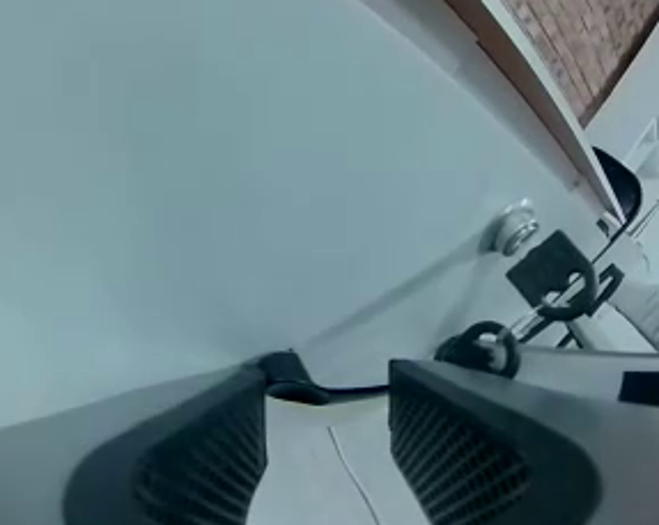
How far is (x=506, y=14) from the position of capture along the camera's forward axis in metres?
0.201

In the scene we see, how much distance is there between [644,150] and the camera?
1.239 m

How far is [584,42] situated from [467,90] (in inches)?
50.42

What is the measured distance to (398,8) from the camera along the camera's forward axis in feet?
0.736

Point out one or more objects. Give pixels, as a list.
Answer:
- small metal knob (513, 228)

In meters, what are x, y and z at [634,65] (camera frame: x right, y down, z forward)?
(1.416, -0.837, 1.100)

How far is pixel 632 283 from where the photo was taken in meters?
0.977

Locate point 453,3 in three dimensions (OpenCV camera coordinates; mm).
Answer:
(105, -210, 225)

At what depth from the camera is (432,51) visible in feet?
0.876

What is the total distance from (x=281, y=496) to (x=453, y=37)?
0.717 meters

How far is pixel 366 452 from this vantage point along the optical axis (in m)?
0.740

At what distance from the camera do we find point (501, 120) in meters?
0.389

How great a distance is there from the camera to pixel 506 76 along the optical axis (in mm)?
335
